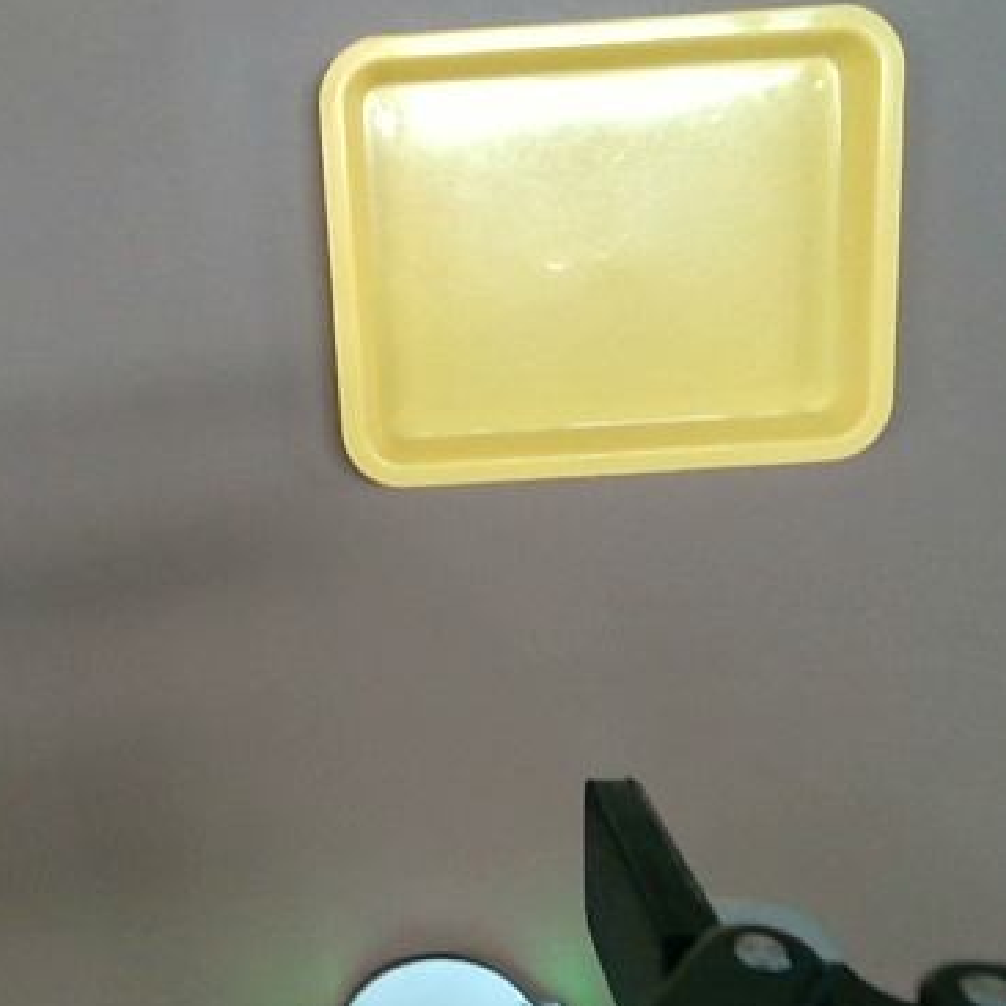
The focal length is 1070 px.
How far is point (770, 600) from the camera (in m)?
0.690
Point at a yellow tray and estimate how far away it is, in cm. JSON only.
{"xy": [614, 246], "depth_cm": 64.7}
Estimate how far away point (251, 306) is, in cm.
65.7
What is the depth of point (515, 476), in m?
0.650
